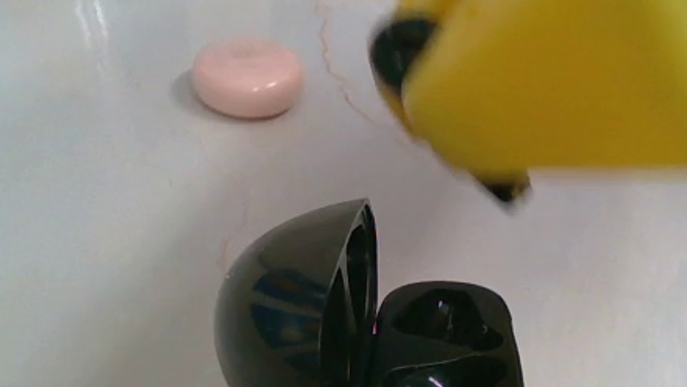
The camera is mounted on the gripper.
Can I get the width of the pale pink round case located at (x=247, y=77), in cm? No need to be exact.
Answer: 5 centimetres.
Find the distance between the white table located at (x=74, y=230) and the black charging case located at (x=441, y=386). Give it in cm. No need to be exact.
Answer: 18 centimetres.
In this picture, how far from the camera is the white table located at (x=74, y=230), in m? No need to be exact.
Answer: 0.21 metres.
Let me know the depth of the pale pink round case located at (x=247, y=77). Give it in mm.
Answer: 270 millimetres.
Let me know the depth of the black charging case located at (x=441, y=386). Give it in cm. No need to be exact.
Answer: 8 centimetres.
